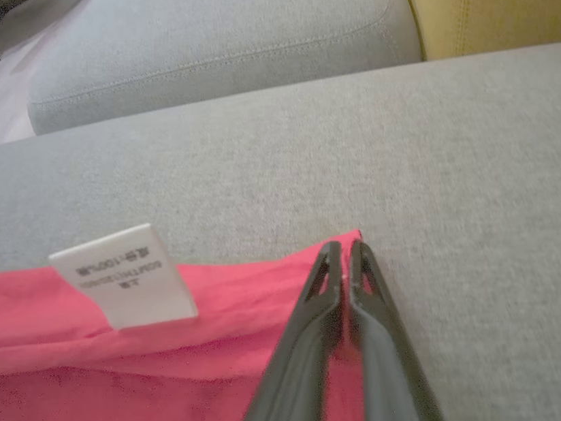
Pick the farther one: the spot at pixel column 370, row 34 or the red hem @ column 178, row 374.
The spot at pixel column 370, row 34.
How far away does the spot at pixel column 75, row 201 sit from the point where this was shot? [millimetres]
259 millimetres.
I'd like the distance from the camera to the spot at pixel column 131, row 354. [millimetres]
151 millimetres.
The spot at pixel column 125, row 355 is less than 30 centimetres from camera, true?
Yes.
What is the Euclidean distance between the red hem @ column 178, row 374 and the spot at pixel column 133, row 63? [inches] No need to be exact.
17 inches.
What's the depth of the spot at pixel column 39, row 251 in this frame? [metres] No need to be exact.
0.24 metres.
